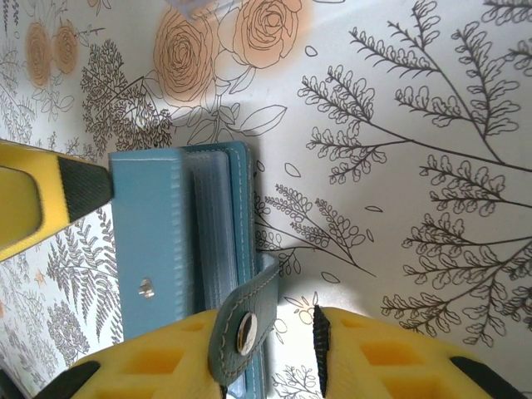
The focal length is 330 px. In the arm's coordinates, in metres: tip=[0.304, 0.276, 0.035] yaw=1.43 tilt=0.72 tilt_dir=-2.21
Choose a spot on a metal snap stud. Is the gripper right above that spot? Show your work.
Metal snap stud: at (248, 326)
Spot straight below the gripper: (272, 322)
Offset right in the image: about 0.000 m
Offset up in the image: about 0.003 m
Image right, in the arm's axes = (cos(yaw), sin(yaw)) = (cos(1.43), sin(1.43)) = (0.140, 0.990)
Image up, in the arm's axes = (-sin(yaw), cos(yaw)) = (-0.990, 0.140)
Move = offset right * image right + offset up * image up = 0.000 * (0.140, 0.990) + 0.003 * (-0.990, 0.140) = (-0.003, 0.000) m
Goal = tip + move = (0.304, 0.276) + (-0.003, 0.000) = (0.301, 0.276) m
Distance to move = sqrt((-0.003)^2 + 0.000^2) = 0.003 m
Lined up (within 0.02 m)? 0.003 < 0.02, so yes
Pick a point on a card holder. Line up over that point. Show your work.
Card holder: at (181, 207)
Spot straight below the gripper: (272, 322)
Offset right in the image: about -0.031 m
Offset up in the image: about 0.032 m
Image right, in the arm's axes = (cos(yaw), sin(yaw)) = (cos(1.43), sin(1.43)) = (0.140, 0.990)
Image up, in the arm's axes = (-sin(yaw), cos(yaw)) = (-0.990, 0.140)
Move = offset right * image right + offset up * image up = -0.031 * (0.140, 0.990) + 0.032 * (-0.990, 0.140) = (-0.036, -0.026) m
Goal = tip + move = (0.304, 0.276) + (-0.036, -0.026) = (0.268, 0.250) m
Distance to move = sqrt((-0.036)^2 + (-0.026)^2) = 0.044 m
Lined up to begin with (within 0.02 m)? 0.044 >= 0.02, so no
